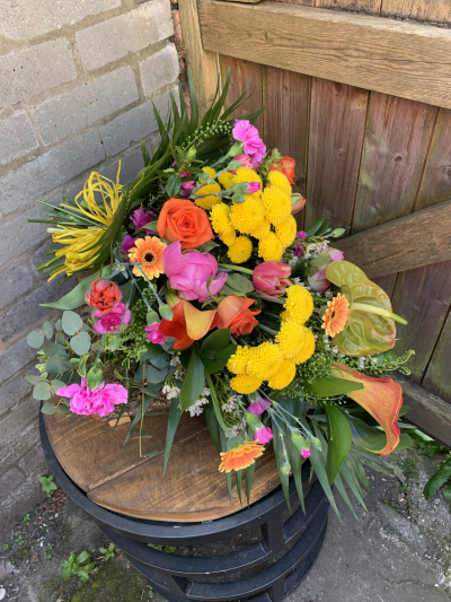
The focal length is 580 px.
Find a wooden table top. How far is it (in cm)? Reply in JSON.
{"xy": [146, 473], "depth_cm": 82.8}
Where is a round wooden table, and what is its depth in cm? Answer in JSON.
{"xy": [187, 508], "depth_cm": 78.7}
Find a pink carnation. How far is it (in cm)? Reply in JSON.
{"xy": [94, 398], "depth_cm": 70.9}
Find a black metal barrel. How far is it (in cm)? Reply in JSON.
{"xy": [218, 570], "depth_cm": 85.9}
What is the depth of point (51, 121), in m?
0.937
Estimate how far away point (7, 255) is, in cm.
95.8
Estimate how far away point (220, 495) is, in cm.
79.5
